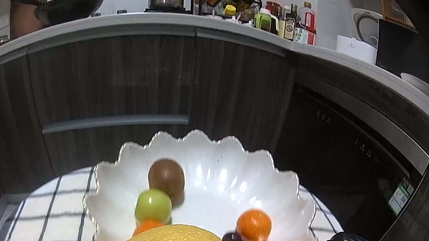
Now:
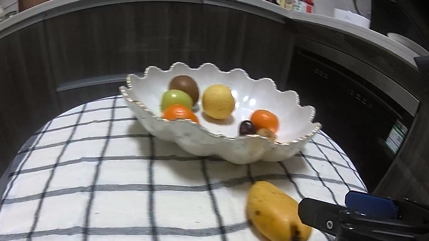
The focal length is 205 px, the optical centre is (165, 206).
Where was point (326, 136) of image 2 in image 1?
[324, 209]
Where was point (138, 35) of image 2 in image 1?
[125, 74]
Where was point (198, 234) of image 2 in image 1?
out of view
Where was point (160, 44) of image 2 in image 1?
[149, 84]
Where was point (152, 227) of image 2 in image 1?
out of view
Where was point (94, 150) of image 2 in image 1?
out of view
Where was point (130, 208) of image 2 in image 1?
out of view
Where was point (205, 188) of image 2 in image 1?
out of view
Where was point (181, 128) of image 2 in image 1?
out of view
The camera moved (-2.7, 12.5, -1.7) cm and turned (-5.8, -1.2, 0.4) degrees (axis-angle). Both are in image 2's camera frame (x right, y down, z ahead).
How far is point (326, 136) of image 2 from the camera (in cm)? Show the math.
Match in image 1: (324, 209)
Lens distortion: too large to triangulate
Depth by eye ≈ 32.1 cm
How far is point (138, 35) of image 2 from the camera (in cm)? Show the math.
Match in image 1: (125, 74)
Lens distortion: too large to triangulate
Depth by eye ≈ 55.0 cm
